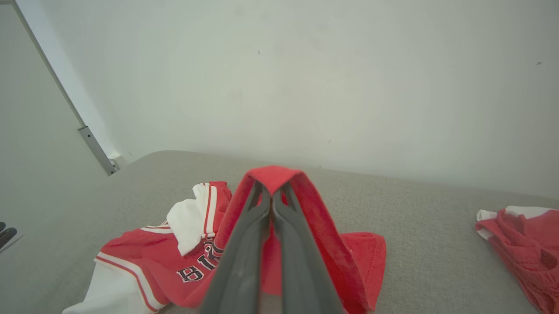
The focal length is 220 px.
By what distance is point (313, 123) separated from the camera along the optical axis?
1.968 feet

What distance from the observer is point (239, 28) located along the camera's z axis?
544mm

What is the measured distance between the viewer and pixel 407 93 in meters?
0.475

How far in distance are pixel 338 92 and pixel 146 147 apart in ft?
2.909

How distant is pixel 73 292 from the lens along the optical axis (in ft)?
1.016

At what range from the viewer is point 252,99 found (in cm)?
63.5

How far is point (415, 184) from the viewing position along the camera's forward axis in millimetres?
420

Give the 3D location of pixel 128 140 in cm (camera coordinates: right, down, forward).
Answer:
(-72.5, -15.9, 100.3)

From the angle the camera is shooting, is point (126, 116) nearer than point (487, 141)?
No

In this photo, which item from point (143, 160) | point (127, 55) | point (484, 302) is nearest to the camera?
point (484, 302)

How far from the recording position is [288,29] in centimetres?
50.2

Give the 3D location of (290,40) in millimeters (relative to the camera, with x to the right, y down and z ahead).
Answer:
(23, -322, 513)

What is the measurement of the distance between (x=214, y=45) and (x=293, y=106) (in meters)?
0.281

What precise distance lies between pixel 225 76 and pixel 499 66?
2.090 ft

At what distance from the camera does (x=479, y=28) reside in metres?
0.374

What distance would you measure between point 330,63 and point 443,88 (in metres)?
0.248

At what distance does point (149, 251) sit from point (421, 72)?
614mm

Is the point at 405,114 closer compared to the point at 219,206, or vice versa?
the point at 219,206

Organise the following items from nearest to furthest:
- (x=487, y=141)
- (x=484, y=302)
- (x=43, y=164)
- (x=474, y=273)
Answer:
(x=484, y=302) → (x=474, y=273) → (x=487, y=141) → (x=43, y=164)

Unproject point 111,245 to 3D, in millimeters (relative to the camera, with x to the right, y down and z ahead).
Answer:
(-264, 113, 325)

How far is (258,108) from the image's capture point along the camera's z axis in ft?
2.110

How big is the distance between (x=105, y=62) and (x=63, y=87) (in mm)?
399

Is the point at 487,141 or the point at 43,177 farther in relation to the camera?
the point at 43,177
